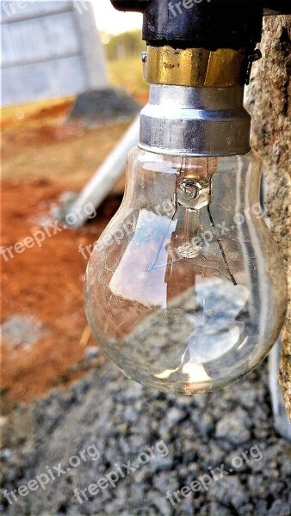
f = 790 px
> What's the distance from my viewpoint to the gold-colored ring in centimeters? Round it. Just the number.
18
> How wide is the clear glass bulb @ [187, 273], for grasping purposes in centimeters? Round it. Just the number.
5
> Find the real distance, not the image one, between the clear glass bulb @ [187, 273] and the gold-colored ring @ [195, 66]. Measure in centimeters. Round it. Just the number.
6
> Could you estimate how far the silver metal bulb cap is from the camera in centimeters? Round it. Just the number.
19
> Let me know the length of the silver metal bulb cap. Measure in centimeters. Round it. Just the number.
3
